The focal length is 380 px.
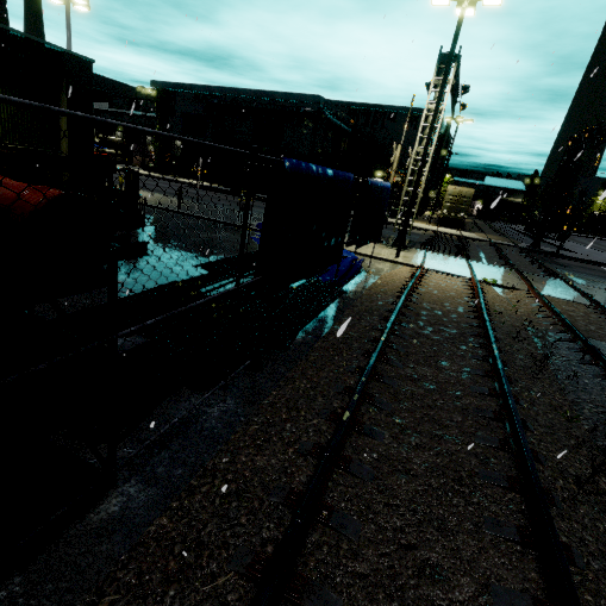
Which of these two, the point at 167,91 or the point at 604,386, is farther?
the point at 167,91

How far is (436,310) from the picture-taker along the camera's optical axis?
1067 cm

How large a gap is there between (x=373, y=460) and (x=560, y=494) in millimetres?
2085

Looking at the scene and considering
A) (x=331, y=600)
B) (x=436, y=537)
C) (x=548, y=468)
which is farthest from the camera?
(x=548, y=468)

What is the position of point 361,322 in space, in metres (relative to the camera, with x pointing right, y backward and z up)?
(1.30, -8.77, -0.44)

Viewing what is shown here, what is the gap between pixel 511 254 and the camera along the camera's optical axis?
29.0 m

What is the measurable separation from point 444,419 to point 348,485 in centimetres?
219

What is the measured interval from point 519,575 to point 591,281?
24.7 meters

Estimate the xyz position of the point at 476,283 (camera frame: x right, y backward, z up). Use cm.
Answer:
(625, -1432, 68)

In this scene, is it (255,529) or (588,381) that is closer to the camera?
(255,529)

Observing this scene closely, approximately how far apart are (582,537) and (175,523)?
391 centimetres

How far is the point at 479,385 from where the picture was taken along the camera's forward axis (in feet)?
21.9

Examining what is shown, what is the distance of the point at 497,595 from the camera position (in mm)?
3083

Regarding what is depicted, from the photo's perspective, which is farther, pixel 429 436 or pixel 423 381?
pixel 423 381

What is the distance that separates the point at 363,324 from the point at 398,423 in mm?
3660

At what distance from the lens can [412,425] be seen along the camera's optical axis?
515 cm

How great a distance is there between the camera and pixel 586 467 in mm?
5118

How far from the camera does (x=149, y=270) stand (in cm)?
1002

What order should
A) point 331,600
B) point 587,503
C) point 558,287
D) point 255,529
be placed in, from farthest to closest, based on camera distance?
1. point 558,287
2. point 587,503
3. point 255,529
4. point 331,600

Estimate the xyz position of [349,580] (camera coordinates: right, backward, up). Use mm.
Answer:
(356, -2943, -2167)

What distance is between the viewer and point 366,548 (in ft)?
10.6

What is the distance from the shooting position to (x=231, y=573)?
9.13ft

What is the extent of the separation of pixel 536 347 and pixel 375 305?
153 inches
